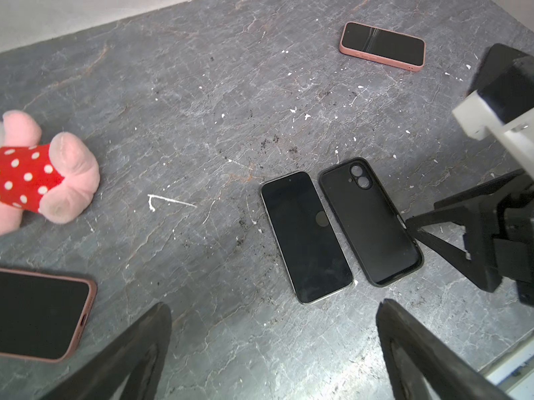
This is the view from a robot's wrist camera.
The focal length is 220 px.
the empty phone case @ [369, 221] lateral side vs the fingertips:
Right.
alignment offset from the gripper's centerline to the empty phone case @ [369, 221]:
5 inches to the right; 3 inches down.
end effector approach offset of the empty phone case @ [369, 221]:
7 inches.
